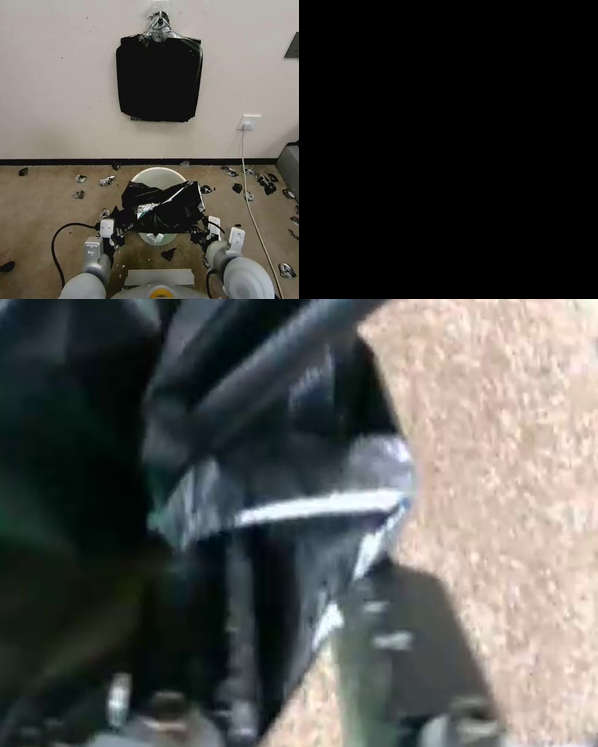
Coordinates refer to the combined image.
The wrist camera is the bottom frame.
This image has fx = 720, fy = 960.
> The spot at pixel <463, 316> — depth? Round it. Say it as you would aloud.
Thirteen inches
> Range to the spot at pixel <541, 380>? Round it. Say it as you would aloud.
Twelve inches
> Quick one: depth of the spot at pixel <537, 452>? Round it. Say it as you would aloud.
Twelve inches
